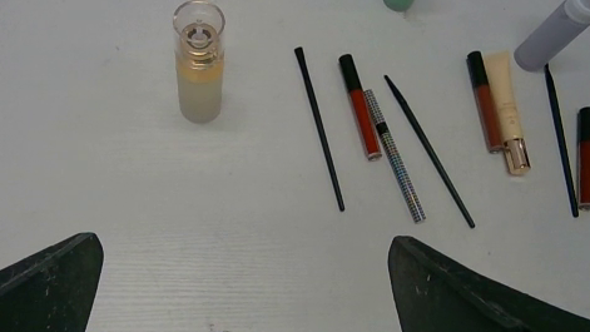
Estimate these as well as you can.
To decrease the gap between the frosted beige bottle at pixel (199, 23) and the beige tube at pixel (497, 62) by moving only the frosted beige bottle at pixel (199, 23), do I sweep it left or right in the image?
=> Right.
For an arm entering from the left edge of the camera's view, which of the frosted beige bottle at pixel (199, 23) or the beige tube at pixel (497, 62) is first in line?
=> The frosted beige bottle.
